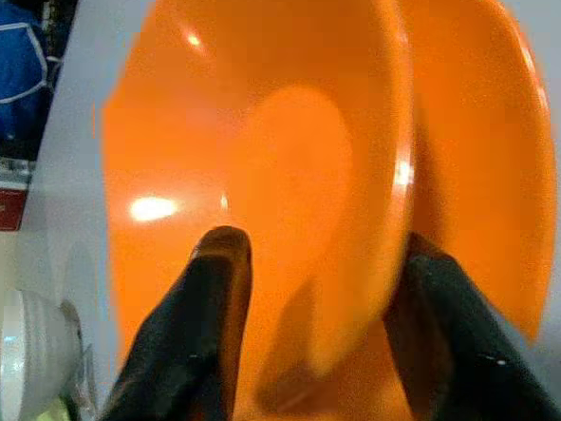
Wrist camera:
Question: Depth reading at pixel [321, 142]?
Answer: Somewhere near 148 mm.

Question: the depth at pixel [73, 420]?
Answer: It's roughly 426 mm from the lens.

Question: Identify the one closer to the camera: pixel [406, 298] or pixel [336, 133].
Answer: Pixel [406, 298] is nearer the lens.

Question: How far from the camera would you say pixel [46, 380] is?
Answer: 374 mm or so.

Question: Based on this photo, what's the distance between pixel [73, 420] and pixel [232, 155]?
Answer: Close to 404 mm.

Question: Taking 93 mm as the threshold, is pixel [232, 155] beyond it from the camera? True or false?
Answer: True

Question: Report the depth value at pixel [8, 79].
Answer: 693 mm, roughly.

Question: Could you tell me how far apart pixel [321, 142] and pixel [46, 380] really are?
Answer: Around 385 mm.

